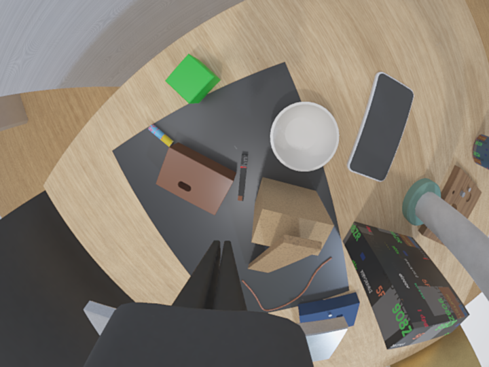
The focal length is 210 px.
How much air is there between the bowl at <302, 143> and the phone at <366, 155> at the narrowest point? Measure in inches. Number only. 1.7
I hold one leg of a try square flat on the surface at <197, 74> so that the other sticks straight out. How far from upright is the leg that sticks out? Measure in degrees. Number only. 0
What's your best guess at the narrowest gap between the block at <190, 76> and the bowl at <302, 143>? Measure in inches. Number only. 3.4
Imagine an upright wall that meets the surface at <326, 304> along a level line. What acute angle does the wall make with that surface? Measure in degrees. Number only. 0
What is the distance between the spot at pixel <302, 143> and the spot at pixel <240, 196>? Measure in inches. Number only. 4.7
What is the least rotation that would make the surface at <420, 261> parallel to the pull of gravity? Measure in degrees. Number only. 0
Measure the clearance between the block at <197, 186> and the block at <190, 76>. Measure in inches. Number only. 2.6
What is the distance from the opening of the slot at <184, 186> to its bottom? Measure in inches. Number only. 0.7
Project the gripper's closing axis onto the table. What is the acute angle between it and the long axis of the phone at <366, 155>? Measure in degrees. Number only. 77
